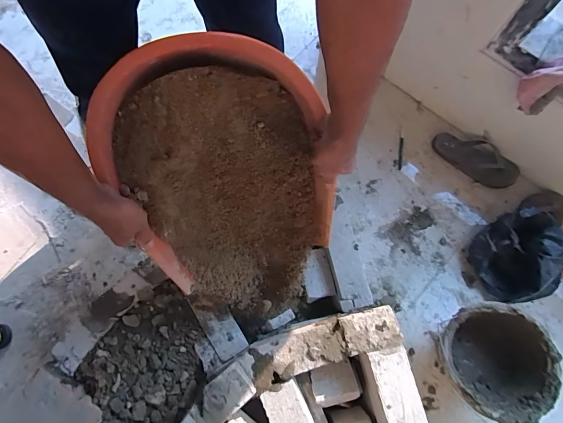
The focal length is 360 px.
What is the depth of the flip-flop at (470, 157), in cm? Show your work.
Endpoints: (440, 133), (514, 184)
Actual span ≈ 27.9 cm
Span in pixels = sqrt((514 - 440)^2 + (184 - 133)^2) = 90 px
Distance = focal length * actual span / span in pixels = 360 * 27.9 / 90 = 111.6 cm
